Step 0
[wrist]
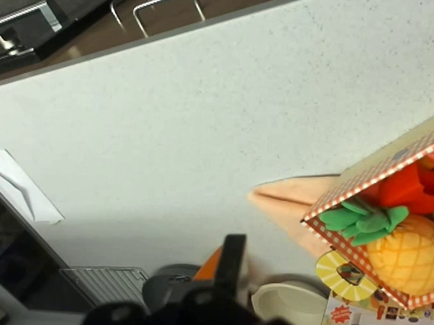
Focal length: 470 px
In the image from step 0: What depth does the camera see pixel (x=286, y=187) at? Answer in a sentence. Pixel (x=286, y=187) has a depth from the camera of 625 millimeters.
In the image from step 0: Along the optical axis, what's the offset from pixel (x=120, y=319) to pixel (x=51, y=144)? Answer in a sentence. Along the optical axis, pixel (x=51, y=144) is offset behind pixel (x=120, y=319) by 684 millimeters.
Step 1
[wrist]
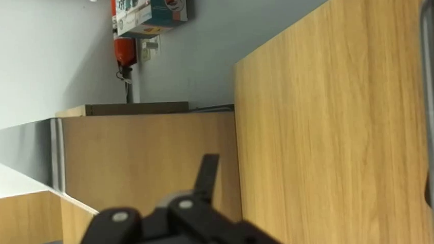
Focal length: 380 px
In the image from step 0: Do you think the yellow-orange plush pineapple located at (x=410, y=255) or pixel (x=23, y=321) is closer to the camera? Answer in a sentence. The nearer to the camera, of the yellow-orange plush pineapple located at (x=410, y=255) and pixel (x=23, y=321), is the yellow-orange plush pineapple located at (x=410, y=255).
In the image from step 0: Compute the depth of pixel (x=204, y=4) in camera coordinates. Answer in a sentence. The depth at pixel (x=204, y=4) is 676 millimeters.
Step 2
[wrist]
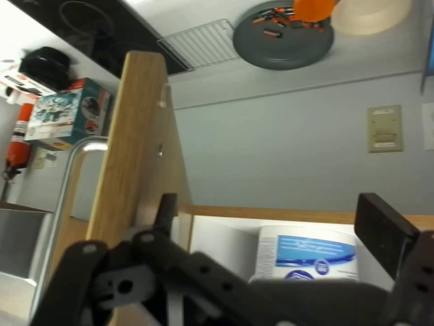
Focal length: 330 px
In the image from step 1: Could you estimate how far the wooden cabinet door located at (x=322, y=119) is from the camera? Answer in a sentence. Along the camera's viewing axis, the wooden cabinet door located at (x=322, y=119) is 400 millimeters out.
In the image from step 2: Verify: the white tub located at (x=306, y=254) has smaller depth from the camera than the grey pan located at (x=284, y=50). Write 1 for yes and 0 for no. 1
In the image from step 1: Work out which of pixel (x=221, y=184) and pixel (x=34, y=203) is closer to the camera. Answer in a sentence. When pixel (x=221, y=184) and pixel (x=34, y=203) are compared by distance to the camera, the closer is pixel (x=221, y=184).
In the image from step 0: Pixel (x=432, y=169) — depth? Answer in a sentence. Along the camera's viewing axis, pixel (x=432, y=169) is 474 millimeters out.
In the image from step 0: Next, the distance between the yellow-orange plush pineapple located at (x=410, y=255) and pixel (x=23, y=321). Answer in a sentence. The 3D distance between the yellow-orange plush pineapple located at (x=410, y=255) and pixel (x=23, y=321) comes to 1222 millimeters.
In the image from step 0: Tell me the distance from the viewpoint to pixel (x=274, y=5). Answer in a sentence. The range from the camera to pixel (x=274, y=5) is 490 millimeters.
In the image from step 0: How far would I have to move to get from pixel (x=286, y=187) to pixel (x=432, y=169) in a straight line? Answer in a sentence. Pixel (x=286, y=187) and pixel (x=432, y=169) sit about 202 millimeters from each other.
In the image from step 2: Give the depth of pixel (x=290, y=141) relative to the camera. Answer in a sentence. Pixel (x=290, y=141) lies at roughly 932 millimeters from the camera.
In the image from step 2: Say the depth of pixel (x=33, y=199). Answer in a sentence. From where the picture was taken, pixel (x=33, y=199) is about 1430 millimeters away.
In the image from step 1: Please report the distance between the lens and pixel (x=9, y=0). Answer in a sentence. Along the camera's viewing axis, pixel (x=9, y=0) is 1582 millimeters out.
